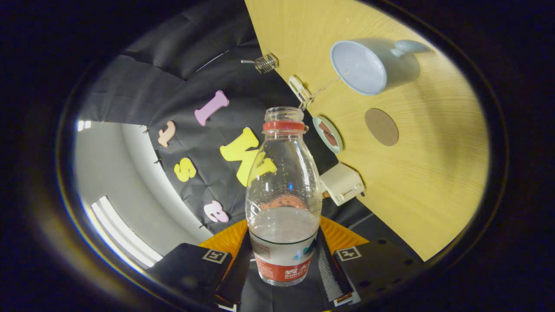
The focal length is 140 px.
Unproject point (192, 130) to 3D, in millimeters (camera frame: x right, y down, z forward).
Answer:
(-660, -268, 887)

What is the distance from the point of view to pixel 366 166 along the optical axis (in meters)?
0.50

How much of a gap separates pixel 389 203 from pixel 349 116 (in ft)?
1.41

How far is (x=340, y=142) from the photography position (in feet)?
1.86

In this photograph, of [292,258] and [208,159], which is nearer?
[292,258]

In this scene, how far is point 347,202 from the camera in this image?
2.824 feet

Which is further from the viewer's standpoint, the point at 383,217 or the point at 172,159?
the point at 172,159

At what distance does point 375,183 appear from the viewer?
495 millimetres

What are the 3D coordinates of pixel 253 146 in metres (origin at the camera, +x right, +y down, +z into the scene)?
(-0.174, -0.108, 0.854)

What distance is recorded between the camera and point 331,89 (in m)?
0.35

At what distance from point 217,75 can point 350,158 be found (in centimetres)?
106.8

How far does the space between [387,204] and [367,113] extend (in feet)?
1.48

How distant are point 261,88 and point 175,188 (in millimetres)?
1224

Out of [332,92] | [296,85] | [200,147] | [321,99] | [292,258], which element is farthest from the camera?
[200,147]

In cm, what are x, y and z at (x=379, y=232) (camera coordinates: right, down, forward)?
(64.0, 53.0, 64.3)

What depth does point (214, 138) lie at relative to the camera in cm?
88.0

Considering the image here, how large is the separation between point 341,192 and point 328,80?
0.48 meters

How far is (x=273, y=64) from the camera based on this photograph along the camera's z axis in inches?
20.01

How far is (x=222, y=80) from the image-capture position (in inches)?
30.19

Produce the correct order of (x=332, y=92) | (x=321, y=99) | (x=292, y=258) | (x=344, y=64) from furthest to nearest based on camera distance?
(x=321, y=99), (x=332, y=92), (x=344, y=64), (x=292, y=258)

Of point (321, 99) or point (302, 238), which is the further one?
point (321, 99)

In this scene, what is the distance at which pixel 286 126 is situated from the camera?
0.314 feet

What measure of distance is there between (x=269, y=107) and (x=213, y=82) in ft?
1.65
